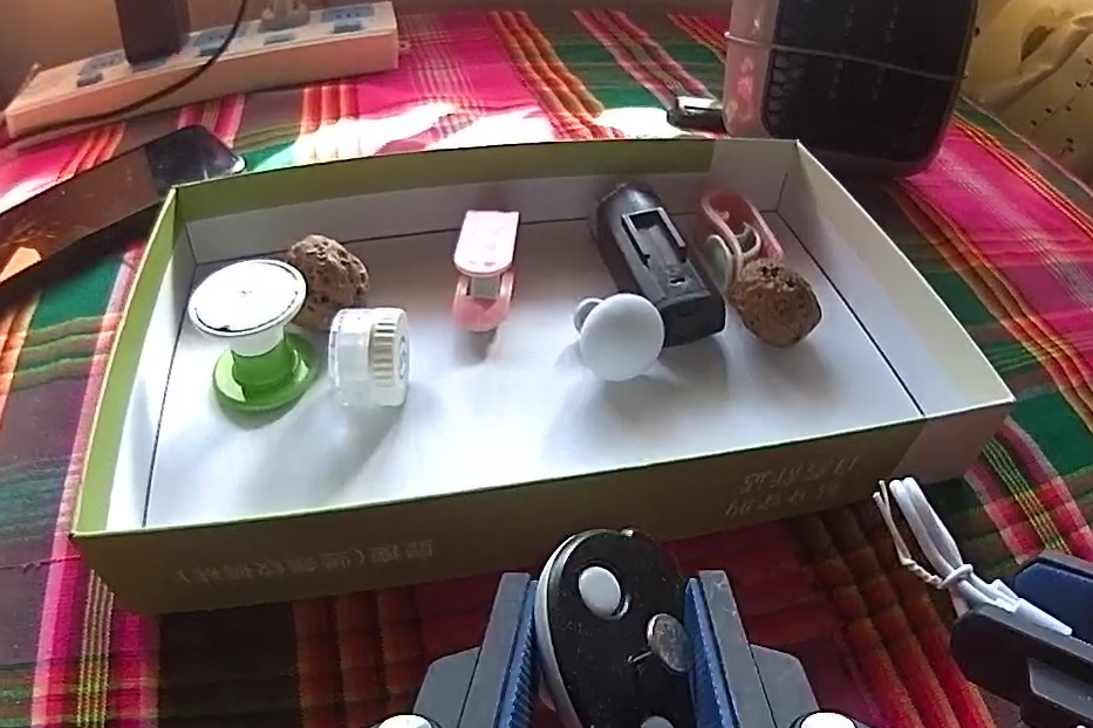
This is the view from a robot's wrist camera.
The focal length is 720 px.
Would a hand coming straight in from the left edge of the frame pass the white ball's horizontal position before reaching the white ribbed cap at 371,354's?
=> no
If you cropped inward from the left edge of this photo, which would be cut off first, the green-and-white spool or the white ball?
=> the green-and-white spool
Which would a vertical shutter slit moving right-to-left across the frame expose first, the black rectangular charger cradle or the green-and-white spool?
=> the black rectangular charger cradle
